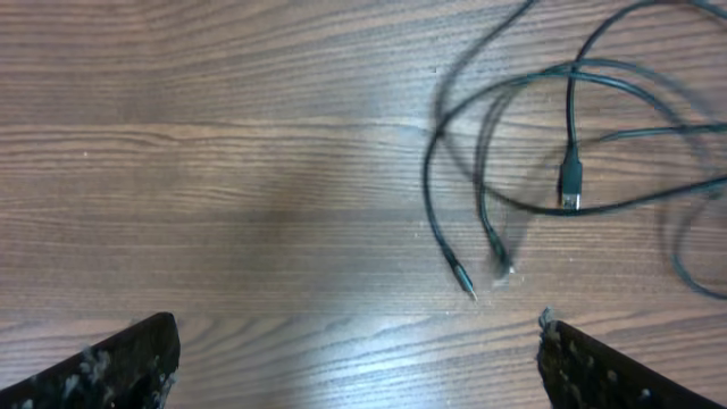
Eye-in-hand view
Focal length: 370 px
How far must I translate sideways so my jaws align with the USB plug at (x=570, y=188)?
16.5 cm right

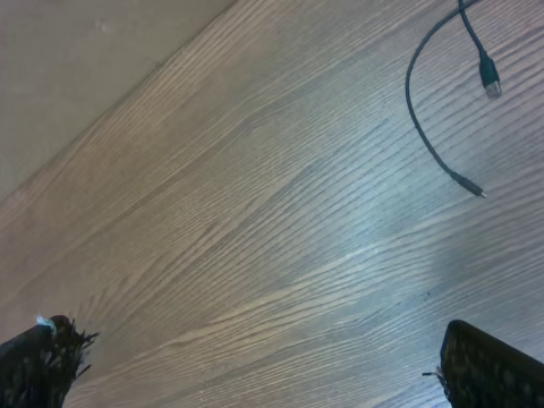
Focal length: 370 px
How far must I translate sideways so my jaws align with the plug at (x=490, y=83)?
23.6 cm right

